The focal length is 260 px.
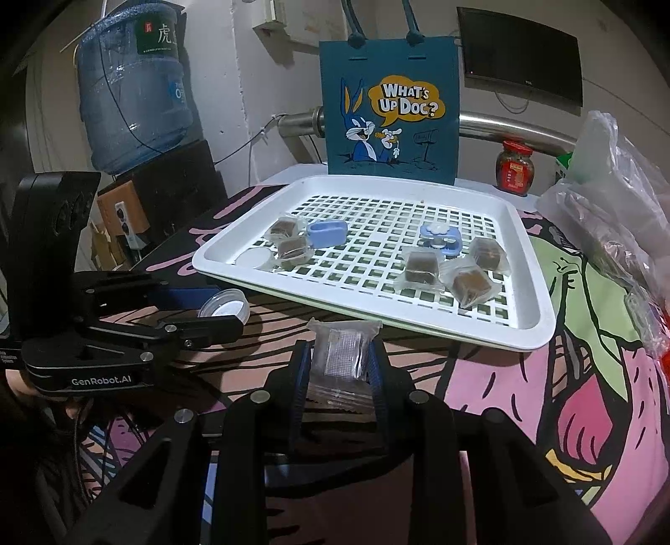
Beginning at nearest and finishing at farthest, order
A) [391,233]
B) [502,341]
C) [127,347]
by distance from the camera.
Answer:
[127,347]
[502,341]
[391,233]

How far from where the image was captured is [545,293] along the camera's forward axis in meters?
0.147

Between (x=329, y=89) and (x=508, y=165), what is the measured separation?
0.372m

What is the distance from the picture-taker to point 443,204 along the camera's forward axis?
0.323 meters

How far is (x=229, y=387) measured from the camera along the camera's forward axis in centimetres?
15.8

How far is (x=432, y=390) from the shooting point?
0.475 ft

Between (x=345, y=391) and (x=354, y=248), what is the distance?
6.55 inches

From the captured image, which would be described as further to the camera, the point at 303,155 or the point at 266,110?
the point at 303,155

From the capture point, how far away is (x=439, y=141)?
1.269 feet

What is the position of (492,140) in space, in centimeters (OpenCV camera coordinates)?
(32.9, -29.7, 41.0)

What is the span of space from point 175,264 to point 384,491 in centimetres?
33.3

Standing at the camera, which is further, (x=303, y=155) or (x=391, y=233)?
(x=303, y=155)

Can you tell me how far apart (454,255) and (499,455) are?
0.210 metres

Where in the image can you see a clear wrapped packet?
(344,354)

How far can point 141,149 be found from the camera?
0.346 metres

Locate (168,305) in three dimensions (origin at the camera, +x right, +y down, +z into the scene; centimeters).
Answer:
(-13.8, 2.0, 17.9)

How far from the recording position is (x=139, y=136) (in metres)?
0.323

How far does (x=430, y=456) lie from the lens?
0.165ft

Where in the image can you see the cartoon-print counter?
(586,336)
